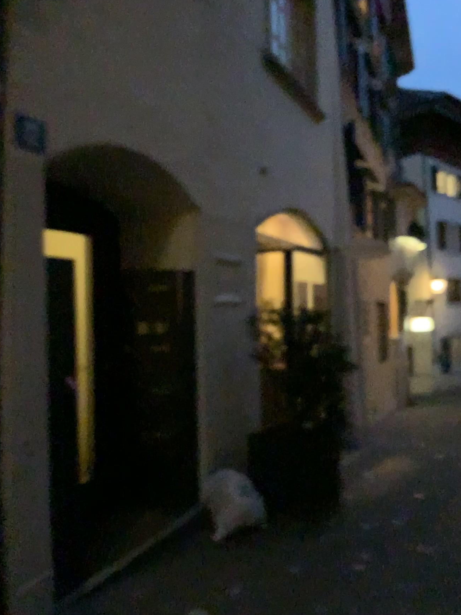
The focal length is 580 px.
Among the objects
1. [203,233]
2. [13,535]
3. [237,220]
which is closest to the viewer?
[13,535]

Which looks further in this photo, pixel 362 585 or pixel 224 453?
pixel 224 453

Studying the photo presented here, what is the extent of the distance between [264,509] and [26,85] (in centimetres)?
307

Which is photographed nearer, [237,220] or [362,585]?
[362,585]

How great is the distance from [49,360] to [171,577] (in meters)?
1.37

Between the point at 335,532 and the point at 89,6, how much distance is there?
11.5 ft

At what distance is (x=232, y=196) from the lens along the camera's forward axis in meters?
4.56

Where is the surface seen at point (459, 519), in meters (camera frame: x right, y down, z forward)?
(1.68, 1.56, 4.30)

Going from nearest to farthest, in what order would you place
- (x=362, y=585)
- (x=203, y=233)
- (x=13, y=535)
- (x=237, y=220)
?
(x=13, y=535) → (x=362, y=585) → (x=203, y=233) → (x=237, y=220)

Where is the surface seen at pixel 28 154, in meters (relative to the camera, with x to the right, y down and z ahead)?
(-0.90, -0.68, 2.59)

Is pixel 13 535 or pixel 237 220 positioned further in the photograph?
pixel 237 220

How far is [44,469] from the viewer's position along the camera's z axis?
266cm

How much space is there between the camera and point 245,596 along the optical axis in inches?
115

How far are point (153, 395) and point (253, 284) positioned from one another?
49.0 inches

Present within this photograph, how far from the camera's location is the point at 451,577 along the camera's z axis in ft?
10.8

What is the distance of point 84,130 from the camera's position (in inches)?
116

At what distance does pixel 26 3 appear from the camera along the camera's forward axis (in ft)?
8.53

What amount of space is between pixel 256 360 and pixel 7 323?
249 cm

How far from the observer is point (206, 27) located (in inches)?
163

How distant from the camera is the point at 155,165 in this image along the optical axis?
11.9 ft

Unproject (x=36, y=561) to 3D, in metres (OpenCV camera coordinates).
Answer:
(-0.86, 1.13, 2.61)

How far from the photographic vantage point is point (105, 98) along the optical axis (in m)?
3.09

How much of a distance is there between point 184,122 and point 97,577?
110 inches
